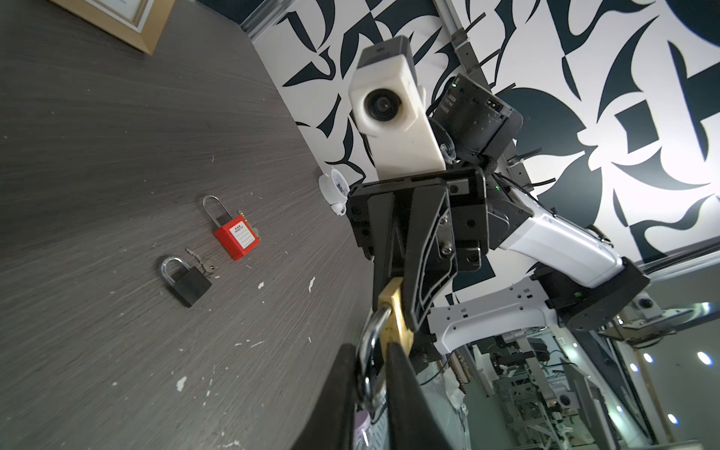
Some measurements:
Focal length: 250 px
1. If this photo were placed immediately to the left of another photo, would the red padlock seen at [236, 235] be closer to the join than to this photo's outer edge?
(A) no
(B) yes
A
2. Suppose two copies of the black lock seen at [191, 285] slid sideways at the same speed in opposite directions. Which way, right or left, is the one that exits the photo last going?
(A) left
(B) right
B
3. To move the black lock seen at [191, 285] toward the frame edge it is already nearest, should the wrist yaw left or right?
(A) right
(B) left
A
